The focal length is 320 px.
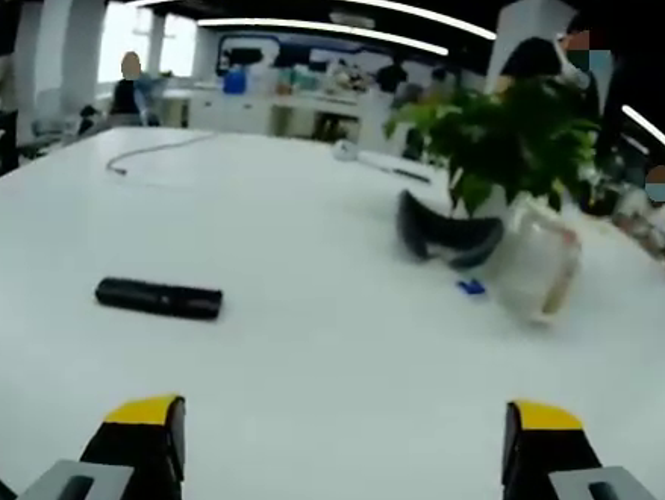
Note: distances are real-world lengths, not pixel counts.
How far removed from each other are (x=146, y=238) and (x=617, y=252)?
1.199 m

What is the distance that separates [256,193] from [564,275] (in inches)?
21.36

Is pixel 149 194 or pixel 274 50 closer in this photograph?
pixel 149 194

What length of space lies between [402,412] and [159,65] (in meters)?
5.183

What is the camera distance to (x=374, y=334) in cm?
32.6

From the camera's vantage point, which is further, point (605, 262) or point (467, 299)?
point (605, 262)

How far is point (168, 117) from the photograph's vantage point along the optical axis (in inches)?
97.24

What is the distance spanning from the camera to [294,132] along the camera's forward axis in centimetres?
288.8

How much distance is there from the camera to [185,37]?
3.876m

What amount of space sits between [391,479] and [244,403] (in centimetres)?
12.9

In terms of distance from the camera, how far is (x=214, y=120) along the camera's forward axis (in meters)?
2.380

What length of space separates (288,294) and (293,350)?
8.4 centimetres

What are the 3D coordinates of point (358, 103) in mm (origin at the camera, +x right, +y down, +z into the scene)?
(218, -1270, 2568)

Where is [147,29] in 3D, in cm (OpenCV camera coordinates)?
(-272.0, -319.0, 324.5)

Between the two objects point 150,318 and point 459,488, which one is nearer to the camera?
point 459,488

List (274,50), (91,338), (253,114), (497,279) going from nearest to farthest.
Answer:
(91,338), (497,279), (253,114), (274,50)

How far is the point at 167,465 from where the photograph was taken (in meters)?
0.066

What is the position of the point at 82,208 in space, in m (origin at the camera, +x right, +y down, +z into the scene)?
(-0.460, -0.075, 0.453)

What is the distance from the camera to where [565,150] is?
37.2 cm

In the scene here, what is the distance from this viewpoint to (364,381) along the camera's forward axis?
0.270 m

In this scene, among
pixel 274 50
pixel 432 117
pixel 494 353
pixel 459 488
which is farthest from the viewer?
pixel 274 50

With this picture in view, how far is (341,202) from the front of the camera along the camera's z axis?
24.76 inches

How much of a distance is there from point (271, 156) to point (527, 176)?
2.161ft
